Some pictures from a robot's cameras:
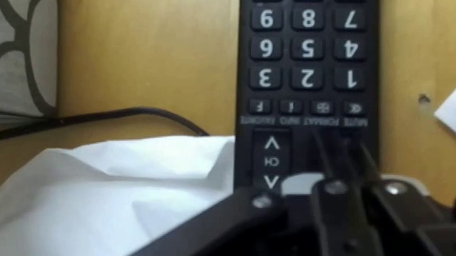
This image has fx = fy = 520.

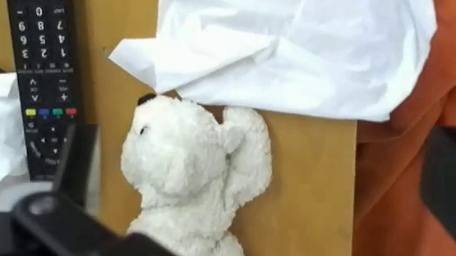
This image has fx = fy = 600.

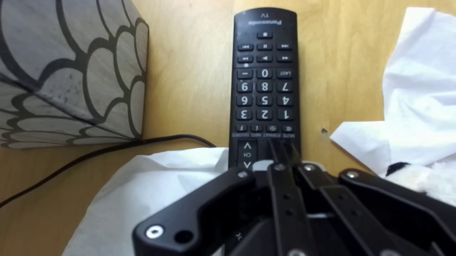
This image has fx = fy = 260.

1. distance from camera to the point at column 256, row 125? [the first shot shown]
around 7 in
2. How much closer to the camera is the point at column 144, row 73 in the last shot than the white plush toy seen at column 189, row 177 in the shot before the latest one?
8 in
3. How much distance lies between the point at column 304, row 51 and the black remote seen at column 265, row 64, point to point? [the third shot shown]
around 2 in
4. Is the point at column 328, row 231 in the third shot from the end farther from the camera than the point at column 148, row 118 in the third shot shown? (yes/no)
no
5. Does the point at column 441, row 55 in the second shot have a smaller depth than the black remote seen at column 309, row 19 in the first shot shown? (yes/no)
no
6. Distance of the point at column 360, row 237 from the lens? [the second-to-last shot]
around 29 in
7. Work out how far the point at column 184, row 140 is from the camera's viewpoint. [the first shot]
around 8 in
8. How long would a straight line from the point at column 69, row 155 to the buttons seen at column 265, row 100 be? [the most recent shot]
around 7 in
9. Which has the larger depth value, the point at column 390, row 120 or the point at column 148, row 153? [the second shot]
the point at column 390, row 120
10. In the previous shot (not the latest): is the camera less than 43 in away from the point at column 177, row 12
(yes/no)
yes
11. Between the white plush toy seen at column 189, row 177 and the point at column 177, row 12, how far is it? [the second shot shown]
around 5 in
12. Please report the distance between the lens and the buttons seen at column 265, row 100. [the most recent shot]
around 7 in
